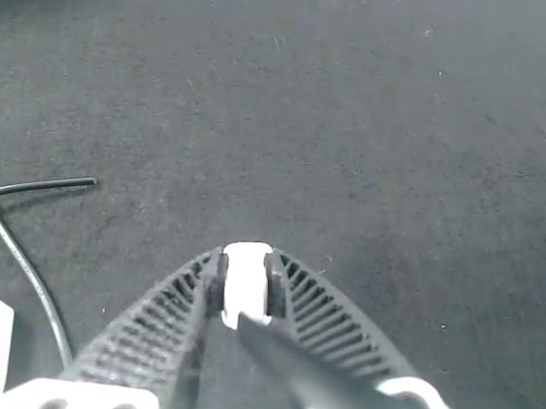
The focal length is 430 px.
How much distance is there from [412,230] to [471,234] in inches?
1.09

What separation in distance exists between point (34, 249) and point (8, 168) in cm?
5.3

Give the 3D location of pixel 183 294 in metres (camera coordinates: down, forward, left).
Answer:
(0.022, 0.108, 0.022)

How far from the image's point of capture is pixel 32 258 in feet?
0.69

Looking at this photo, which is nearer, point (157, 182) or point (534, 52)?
point (157, 182)

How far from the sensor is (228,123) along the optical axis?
0.24 m

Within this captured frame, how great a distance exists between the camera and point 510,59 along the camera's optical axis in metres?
0.25

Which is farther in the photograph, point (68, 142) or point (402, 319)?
point (68, 142)

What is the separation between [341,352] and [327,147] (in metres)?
0.16

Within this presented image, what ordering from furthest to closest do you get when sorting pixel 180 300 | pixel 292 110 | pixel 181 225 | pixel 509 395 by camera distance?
pixel 292 110
pixel 181 225
pixel 509 395
pixel 180 300

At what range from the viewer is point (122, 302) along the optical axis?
201mm

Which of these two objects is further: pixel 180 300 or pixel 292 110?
pixel 292 110

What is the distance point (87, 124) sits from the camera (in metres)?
0.24

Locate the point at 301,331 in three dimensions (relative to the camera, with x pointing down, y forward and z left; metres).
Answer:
(0.028, 0.096, -0.006)

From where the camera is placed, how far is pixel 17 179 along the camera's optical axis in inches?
9.04

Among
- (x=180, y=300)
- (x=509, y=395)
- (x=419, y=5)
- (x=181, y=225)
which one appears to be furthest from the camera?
(x=419, y=5)

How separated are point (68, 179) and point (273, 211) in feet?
0.36

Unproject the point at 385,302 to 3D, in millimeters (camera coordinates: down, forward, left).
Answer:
(44, 198, -50)

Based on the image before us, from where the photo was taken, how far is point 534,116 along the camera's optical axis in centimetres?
23.7

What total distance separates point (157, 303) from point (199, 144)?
0.14 meters

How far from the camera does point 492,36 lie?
262 mm

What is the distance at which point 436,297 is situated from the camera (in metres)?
0.20

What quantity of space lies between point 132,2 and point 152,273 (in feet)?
0.61
